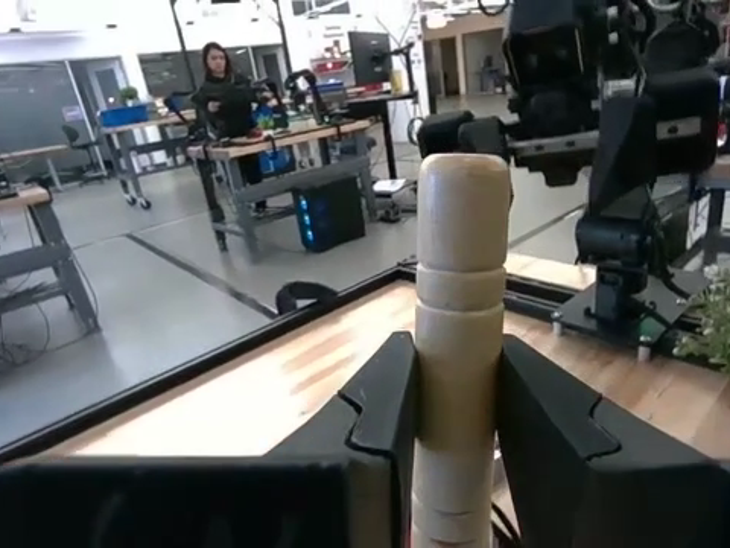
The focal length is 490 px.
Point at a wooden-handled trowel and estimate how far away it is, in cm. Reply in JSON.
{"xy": [461, 306], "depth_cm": 9.4}
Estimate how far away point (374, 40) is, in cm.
429.0
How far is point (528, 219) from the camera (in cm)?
389.1
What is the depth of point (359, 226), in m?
3.86
